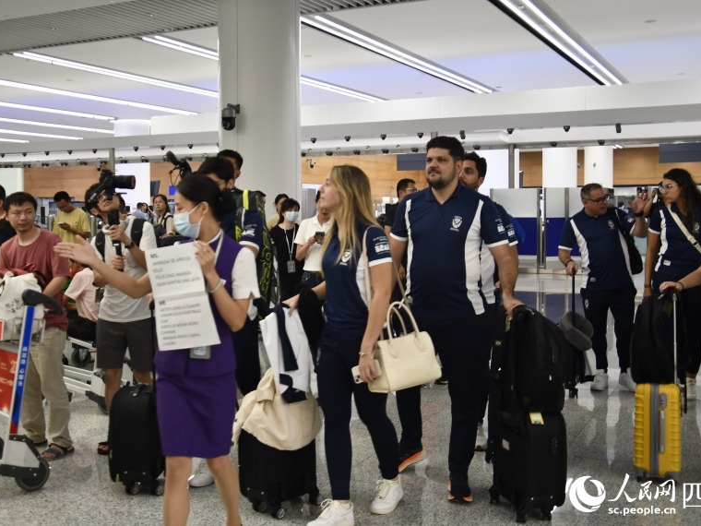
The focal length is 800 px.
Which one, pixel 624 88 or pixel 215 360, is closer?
pixel 215 360

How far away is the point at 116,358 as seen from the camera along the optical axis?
475cm

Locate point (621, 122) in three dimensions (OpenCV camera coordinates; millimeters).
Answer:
(4403, -2287, 13004)

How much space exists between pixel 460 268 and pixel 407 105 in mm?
11863

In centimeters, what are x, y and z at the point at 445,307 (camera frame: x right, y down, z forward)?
(45, 22, 385)

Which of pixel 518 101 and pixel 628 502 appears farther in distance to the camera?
pixel 518 101

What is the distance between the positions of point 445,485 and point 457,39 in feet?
28.5

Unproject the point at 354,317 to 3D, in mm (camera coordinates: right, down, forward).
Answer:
(18, 240, 3504)

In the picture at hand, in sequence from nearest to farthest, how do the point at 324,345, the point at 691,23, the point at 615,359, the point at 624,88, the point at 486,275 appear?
the point at 324,345, the point at 486,275, the point at 615,359, the point at 691,23, the point at 624,88

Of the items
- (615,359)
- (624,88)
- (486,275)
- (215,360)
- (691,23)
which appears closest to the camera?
(215,360)

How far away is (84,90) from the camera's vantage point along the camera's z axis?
53.7 feet

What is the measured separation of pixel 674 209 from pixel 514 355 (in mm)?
2654

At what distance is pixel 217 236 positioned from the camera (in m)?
3.03

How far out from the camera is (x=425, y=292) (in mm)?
3892

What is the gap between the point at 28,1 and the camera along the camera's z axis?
8.94 metres

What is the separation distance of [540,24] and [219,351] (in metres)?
9.02

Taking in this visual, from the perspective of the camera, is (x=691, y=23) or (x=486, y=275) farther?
(x=691, y=23)

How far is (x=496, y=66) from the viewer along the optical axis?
13660mm

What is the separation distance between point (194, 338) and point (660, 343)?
102 inches

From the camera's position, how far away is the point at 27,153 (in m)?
21.1

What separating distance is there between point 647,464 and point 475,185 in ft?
6.50

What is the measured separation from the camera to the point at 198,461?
4620 mm

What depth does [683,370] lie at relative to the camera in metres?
5.10
